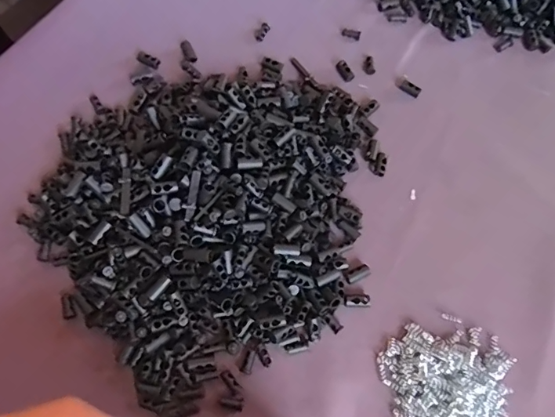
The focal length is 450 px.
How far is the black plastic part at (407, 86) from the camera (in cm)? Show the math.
Edges: (396, 78), (418, 95)
True span ≈ 2.4 cm
Apparent span = √((418 - 396)² + (95 - 78)²) = 28 px
Depth = focal length · true span / apparent span = 450 · 2.4 / 28 = 38.6 cm
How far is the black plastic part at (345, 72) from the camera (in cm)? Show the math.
Edges: (338, 61), (351, 80)
True span ≈ 2.0 cm
Apparent span = √((351 - 338)² + (80 - 61)²) = 23 px
Depth = focal length · true span / apparent span = 450 · 2.0 / 23 = 39.1 cm
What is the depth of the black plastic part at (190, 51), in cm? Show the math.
Edges: (182, 40), (193, 63)
True span ≈ 2.1 cm
Apparent span = √((193 - 182)² + (63 - 40)²) = 25 px
Depth = focal length · true span / apparent span = 450 · 2.1 / 25 = 37.8 cm
